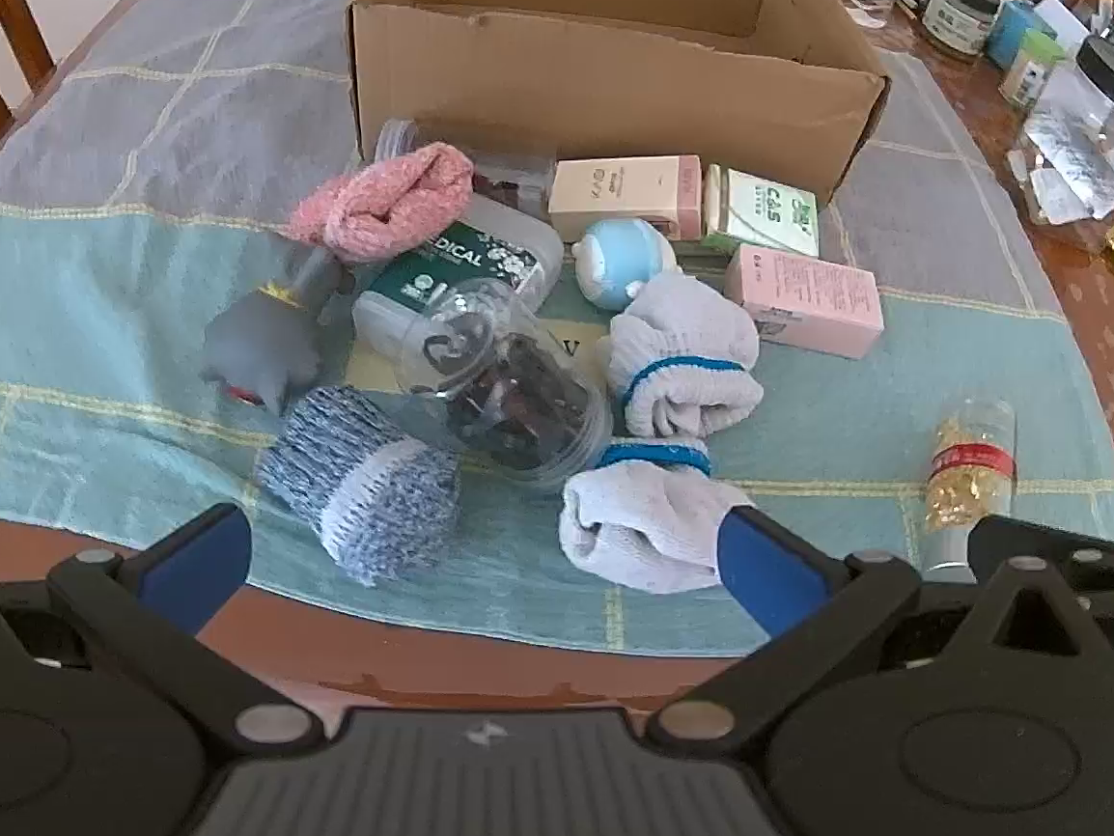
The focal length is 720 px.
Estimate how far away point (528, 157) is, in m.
0.365
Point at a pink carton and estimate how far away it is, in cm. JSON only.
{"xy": [807, 304], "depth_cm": 32.8}
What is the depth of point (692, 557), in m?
0.242
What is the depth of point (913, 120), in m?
0.489
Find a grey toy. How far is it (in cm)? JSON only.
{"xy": [264, 339], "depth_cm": 29.2}
